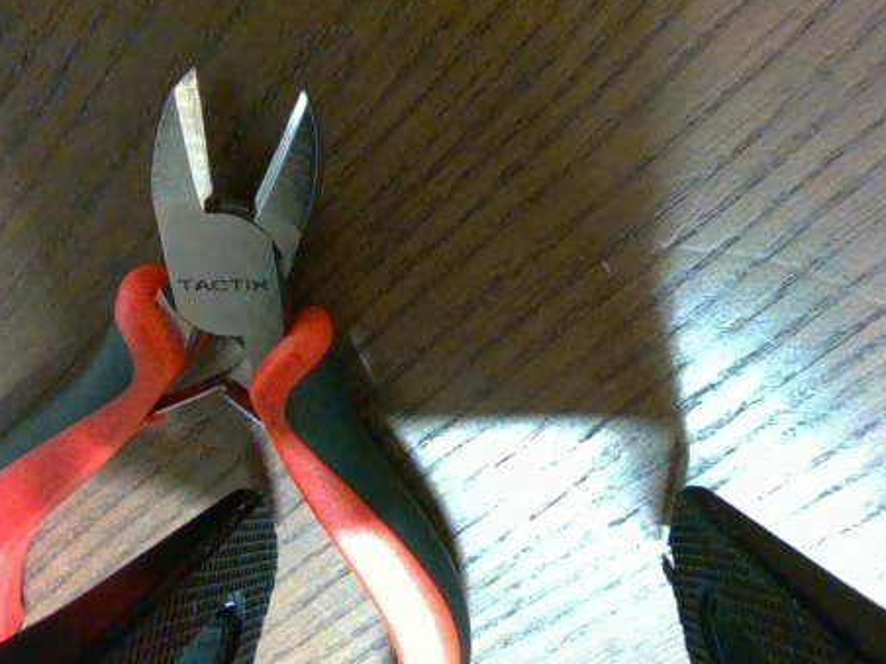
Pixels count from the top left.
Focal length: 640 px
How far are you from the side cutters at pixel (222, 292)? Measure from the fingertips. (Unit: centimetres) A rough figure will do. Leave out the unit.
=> 5
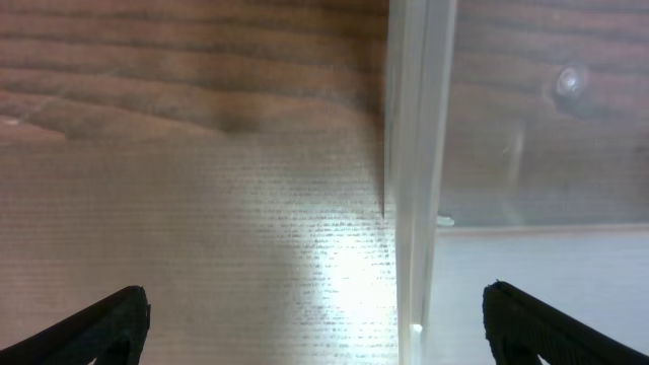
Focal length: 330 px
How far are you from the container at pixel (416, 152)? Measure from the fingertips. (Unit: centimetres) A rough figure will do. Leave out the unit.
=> 10
